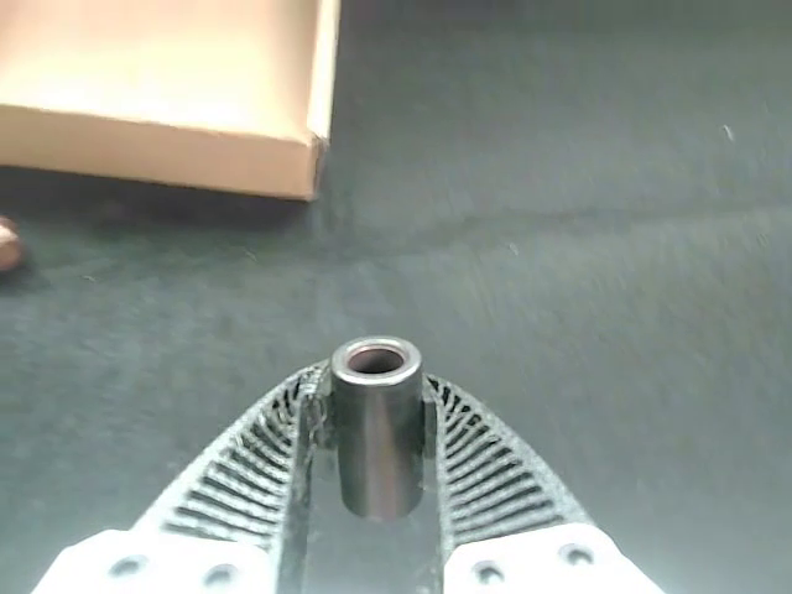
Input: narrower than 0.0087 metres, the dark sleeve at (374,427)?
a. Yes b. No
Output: b. No
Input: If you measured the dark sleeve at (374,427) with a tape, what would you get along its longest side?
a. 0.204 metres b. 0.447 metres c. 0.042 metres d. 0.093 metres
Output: c. 0.042 metres
